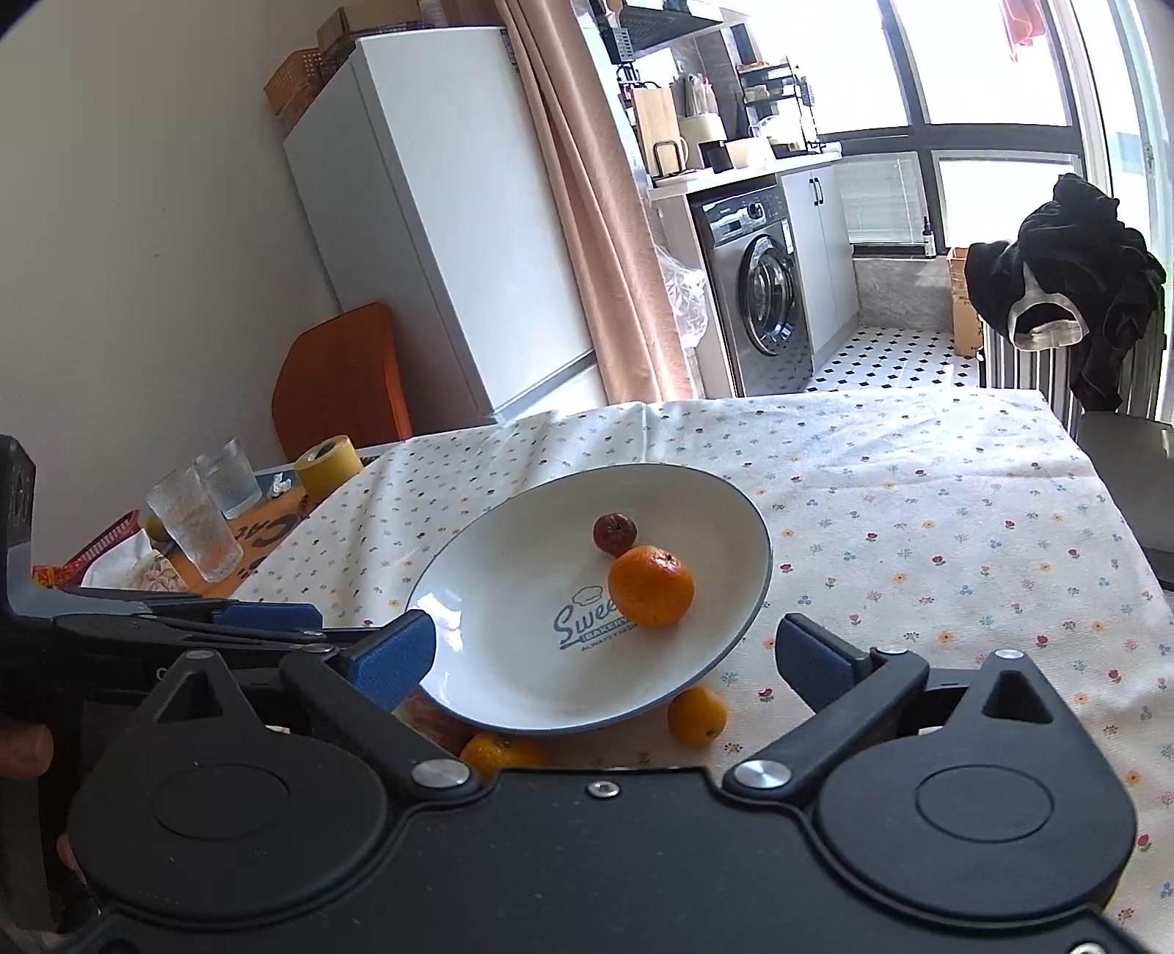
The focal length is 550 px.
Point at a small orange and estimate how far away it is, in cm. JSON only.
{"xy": [650, 584], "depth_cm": 26.9}
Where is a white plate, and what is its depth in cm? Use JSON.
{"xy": [536, 650], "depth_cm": 29.0}
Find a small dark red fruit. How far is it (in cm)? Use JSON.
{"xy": [613, 531], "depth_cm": 33.5}
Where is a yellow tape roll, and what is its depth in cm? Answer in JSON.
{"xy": [328, 465], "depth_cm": 57.4}
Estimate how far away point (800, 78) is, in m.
1.93
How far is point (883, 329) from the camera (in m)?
2.39
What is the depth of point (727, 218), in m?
1.56
